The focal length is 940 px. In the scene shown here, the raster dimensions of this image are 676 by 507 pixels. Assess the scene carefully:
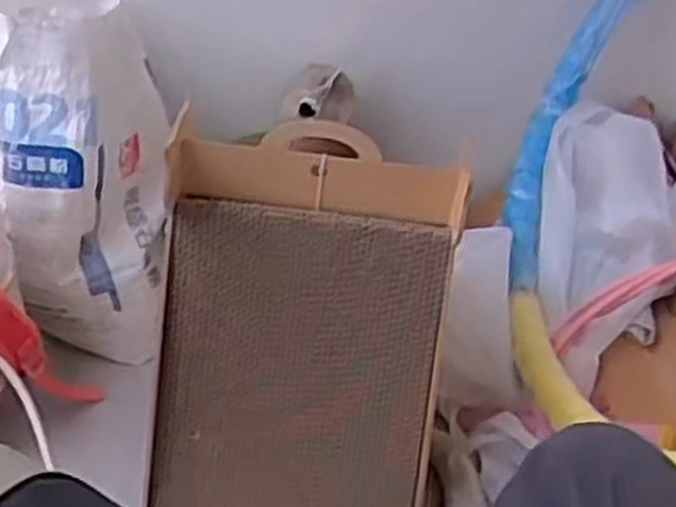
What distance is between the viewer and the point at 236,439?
93.6 cm

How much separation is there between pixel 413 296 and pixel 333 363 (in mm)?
105

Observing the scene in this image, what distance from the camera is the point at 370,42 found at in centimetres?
132.3

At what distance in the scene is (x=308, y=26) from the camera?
1.23 m

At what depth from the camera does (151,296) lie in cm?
123.3

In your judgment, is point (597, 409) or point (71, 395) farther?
point (71, 395)

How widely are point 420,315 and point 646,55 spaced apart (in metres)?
0.56

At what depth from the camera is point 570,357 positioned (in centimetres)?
108.6

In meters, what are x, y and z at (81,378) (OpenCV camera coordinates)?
(-0.340, 0.165, 1.230)

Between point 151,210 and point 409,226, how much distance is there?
1.498 ft

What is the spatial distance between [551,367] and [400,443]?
0.748 ft

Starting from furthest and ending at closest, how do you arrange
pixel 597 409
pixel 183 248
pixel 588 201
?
pixel 588 201, pixel 597 409, pixel 183 248

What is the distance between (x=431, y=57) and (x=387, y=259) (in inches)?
23.26

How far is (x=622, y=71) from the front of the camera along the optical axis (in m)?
1.26

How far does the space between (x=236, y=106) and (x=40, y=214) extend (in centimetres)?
39.5

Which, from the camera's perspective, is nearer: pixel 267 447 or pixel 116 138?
pixel 267 447

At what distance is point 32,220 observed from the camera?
1.16 meters

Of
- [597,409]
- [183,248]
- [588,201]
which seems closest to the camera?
[183,248]

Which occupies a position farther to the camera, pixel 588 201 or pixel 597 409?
pixel 588 201

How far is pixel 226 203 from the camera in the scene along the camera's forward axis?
0.88m

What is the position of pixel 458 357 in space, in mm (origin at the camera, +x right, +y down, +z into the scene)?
(153, 132, 1189)

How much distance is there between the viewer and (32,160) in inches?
43.48

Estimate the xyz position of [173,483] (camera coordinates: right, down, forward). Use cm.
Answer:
(-16.3, 22.8, 92.6)
